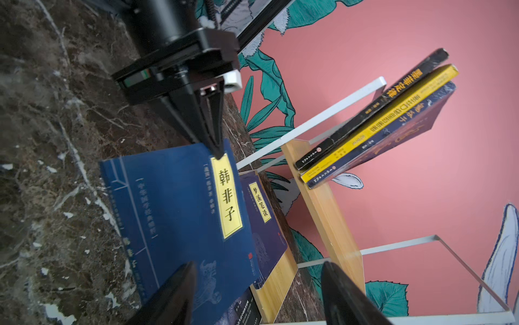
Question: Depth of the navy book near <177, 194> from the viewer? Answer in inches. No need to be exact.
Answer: 7 in

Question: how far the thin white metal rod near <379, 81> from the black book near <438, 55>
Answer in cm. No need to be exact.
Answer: 6 cm

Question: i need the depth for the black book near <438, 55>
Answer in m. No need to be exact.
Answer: 0.20 m

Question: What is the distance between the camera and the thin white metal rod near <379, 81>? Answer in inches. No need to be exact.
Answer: 9 in

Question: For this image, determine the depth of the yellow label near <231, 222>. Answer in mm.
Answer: 222 mm

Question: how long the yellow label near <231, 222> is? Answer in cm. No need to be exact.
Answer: 9 cm

